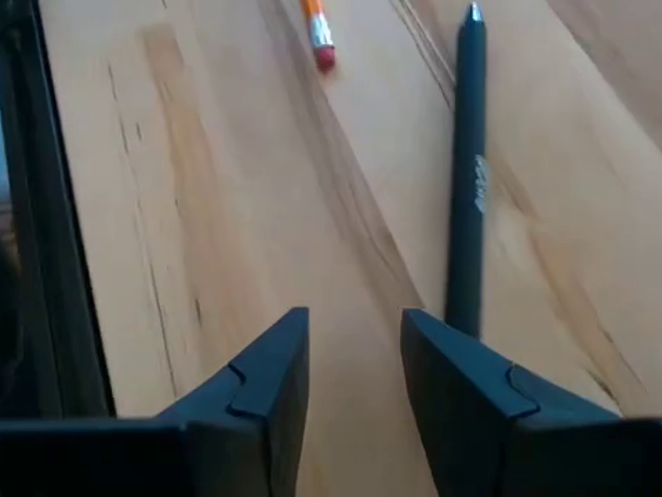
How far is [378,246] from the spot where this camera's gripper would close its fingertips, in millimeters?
35

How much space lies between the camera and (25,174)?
159 millimetres

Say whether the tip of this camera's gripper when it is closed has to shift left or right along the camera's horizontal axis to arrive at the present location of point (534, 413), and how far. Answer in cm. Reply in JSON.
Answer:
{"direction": "right", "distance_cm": 1.9}

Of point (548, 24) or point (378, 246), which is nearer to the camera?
point (378, 246)

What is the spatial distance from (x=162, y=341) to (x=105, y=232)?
1.72 inches

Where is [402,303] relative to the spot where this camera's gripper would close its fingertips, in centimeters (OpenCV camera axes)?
(1.3, -0.3, 2.2)

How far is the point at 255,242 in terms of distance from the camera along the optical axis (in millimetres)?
141

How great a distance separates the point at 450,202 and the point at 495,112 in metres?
0.036

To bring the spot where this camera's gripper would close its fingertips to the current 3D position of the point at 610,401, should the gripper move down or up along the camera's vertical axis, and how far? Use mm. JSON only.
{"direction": "down", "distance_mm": 21}

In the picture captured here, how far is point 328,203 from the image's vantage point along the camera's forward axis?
143mm

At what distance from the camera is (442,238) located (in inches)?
5.36

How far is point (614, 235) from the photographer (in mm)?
132

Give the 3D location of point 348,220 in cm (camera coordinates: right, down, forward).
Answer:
(0.5, -0.9, 14.1)

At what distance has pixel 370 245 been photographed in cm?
13.8

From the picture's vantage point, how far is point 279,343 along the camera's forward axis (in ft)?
0.273

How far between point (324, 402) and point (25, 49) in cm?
18.3

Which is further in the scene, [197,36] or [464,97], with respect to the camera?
[197,36]

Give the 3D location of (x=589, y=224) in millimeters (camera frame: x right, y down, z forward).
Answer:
(76, -7, 134)

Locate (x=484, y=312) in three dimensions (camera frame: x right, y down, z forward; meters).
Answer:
(0.044, 0.018, 0.128)

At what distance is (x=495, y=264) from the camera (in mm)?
132

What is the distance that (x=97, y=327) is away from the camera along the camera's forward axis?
0.453 feet

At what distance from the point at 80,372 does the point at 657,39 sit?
0.707 ft

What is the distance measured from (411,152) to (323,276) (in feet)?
0.164

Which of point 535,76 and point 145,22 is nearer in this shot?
point 535,76

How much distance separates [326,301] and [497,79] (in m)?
0.095
